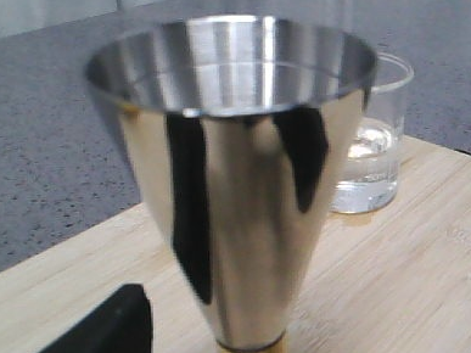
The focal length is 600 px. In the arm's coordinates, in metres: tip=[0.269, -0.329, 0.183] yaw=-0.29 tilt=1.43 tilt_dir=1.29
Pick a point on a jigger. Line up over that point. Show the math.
Jigger: at (236, 112)
Spot straight below the gripper: (317, 328)
Gap right in the image ≈ -0.011 m
Gap up in the image ≈ -0.013 m (measured parallel to the ground, though from here the point appears above the landing spot)
Image right, in the arm's axes = (cos(yaw), sin(yaw)) = (cos(-0.29), sin(-0.29)) = (0.958, -0.286)
Image up, in the arm's axes = (-sin(yaw), cos(yaw)) = (0.286, 0.958)
Move = gap right * image right + gap up * image up = -0.011 * (0.958, -0.286) + (-0.013) * (0.286, 0.958) = (-0.014, -0.009) m
New position = tip + move = (0.269, -0.329) + (-0.014, -0.009) = (0.255, -0.338) m
Distance to move = sqrt((-0.014)^2 + (-0.009)^2) = 0.017 m
Lined up already (within 0.02 m)? 0.017 < 0.02, so yes
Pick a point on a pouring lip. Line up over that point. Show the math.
Pouring lip: at (95, 76)
Spot straight below the gripper: (317, 328)
Gap right in the image ≈ -0.034 m
Gap up in the image ≈ 0.003 m
Image right, in the arm's axes = (cos(yaw), sin(yaw)) = (cos(-0.29), sin(-0.29)) = (0.958, -0.286)
Image up, in the arm's axes = (-sin(yaw), cos(yaw)) = (0.286, 0.958)
Move = gap right * image right + gap up * image up = -0.034 * (0.958, -0.286) + 0.003 * (0.286, 0.958) = (-0.032, 0.013) m
New position = tip + move = (0.269, -0.329) + (-0.032, 0.013) = (0.237, -0.316) m
Distance to move = sqrt((-0.032)^2 + 0.013^2) = 0.035 m
Lined up already (within 0.02 m)? 0.035 >= 0.02, so no
